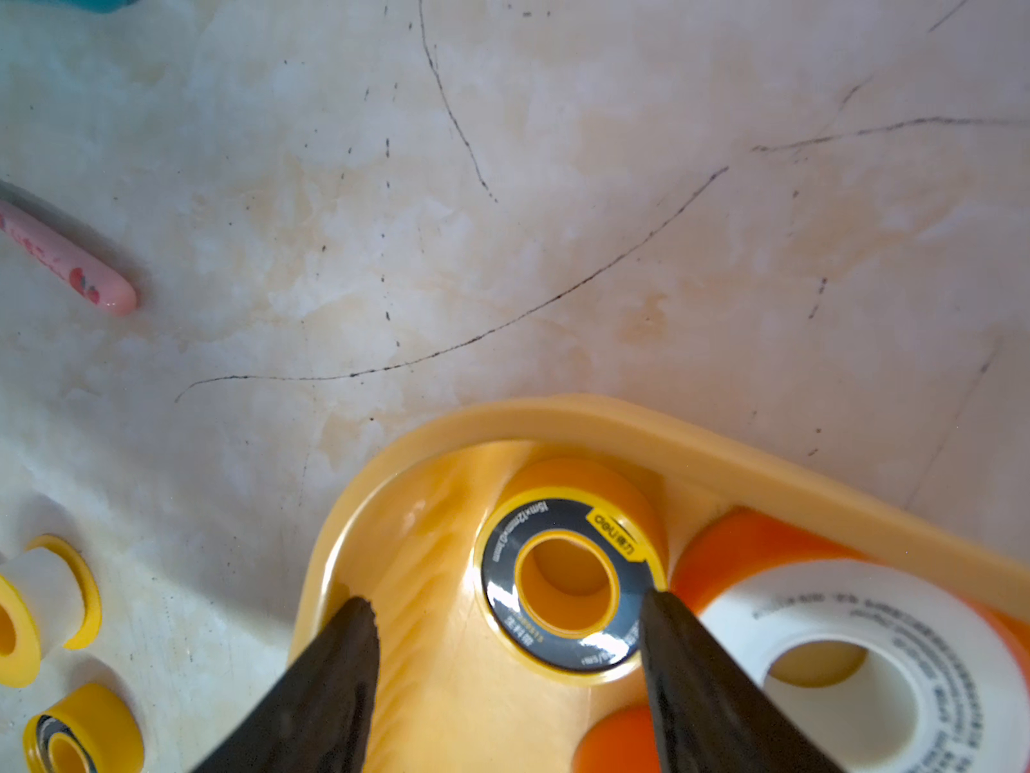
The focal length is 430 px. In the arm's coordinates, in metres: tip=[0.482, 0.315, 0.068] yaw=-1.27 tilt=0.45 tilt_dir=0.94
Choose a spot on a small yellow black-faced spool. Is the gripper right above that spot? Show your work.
Small yellow black-faced spool: at (84, 736)
Spot straight below the gripper: (544, 555)
Error right in the image ≈ -0.218 m
Error up in the image ≈ -0.117 m
Image right, in the arm's axes = (cos(yaw), sin(yaw)) = (cos(-1.27), sin(-1.27)) = (0.296, -0.955)
Image up, in the arm's axes = (-sin(yaw), cos(yaw)) = (0.955, 0.296)
Move = error right · image right + error up · image up = -0.218 · (0.296, -0.955) + (-0.117) · (0.955, 0.296) = (-0.176, 0.174) m
Target = tip + move = (0.482, 0.315) + (-0.176, 0.174) = (0.306, 0.489) m
Length of the move = √((-0.176)² + 0.174²) = 0.247 m
Lined up (within 0.02 m)? 0.247 ≥ 0.02, so no
